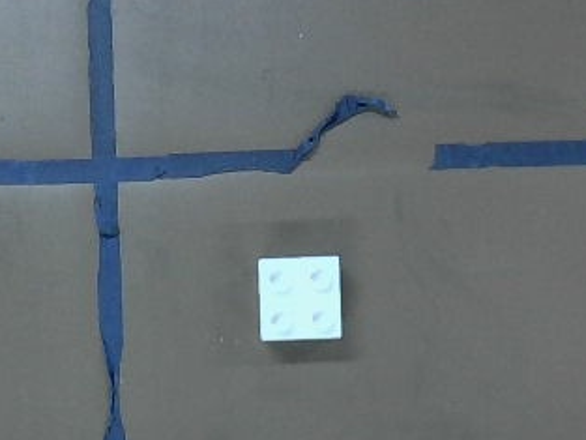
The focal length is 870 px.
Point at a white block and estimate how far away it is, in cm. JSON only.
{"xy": [296, 287], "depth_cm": 33.7}
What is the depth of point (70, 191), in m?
0.361
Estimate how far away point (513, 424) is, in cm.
35.6
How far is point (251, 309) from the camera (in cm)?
35.9
